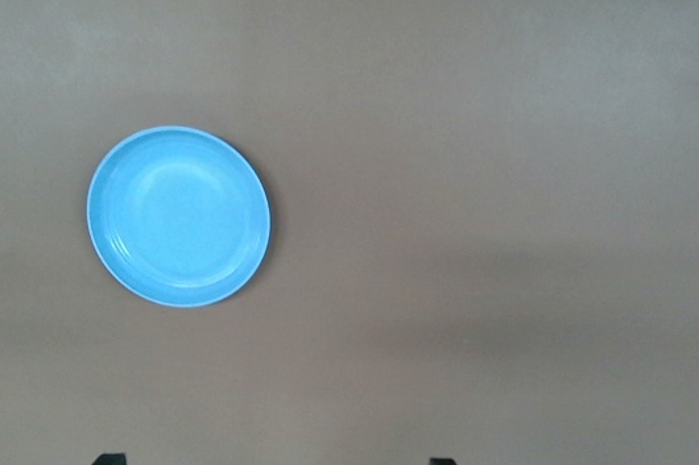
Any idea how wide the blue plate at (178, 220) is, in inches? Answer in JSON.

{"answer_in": 8}

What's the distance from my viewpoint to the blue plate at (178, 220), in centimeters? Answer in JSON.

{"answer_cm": 57}

